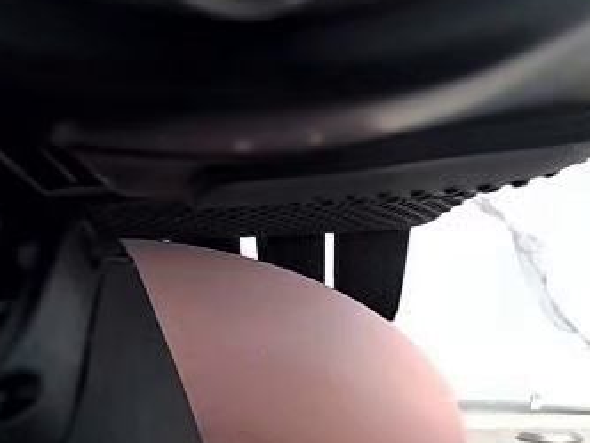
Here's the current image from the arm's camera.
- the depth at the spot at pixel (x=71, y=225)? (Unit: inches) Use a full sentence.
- In camera coordinates, the spot at pixel (x=71, y=225) has a depth of 2.3 in.
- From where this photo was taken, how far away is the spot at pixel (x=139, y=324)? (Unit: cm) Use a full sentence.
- The spot at pixel (x=139, y=324) has a depth from the camera of 6.5 cm.
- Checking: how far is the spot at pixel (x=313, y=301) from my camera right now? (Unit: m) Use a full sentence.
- The spot at pixel (x=313, y=301) appears at a camera distance of 0.105 m.
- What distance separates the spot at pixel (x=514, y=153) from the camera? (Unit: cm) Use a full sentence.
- The spot at pixel (x=514, y=153) appears at a camera distance of 6.6 cm.
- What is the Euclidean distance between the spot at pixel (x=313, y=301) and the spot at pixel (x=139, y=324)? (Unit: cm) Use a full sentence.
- The real-world distance between the spot at pixel (x=313, y=301) and the spot at pixel (x=139, y=324) is approximately 4.6 cm.
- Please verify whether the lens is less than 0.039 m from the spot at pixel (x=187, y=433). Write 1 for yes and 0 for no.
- 0
